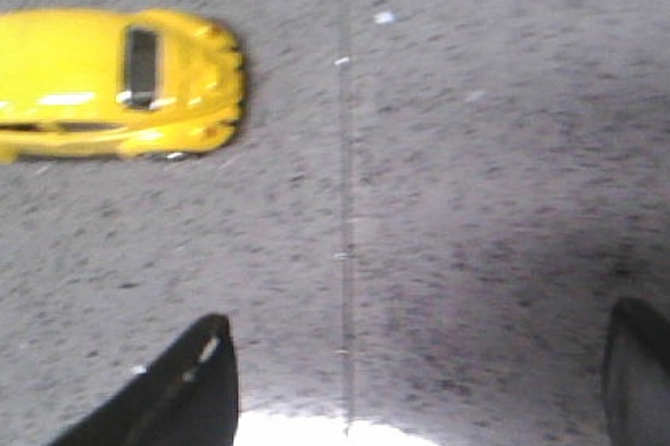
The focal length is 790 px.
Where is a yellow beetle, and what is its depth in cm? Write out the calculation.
Location: (47, 81)
Opposite edges: (74, 8), (77, 155)
Apparent size = √((77 − 74)² + (155 − 8)²) = 147 px
Physical size ≈ 4.5 cm
Distance = focal length × physical size ÷ apparent size = 790 × 4.5 ÷ 147 = 24.2 cm
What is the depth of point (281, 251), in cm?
25.4
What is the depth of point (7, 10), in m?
0.285
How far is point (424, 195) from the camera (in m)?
0.252
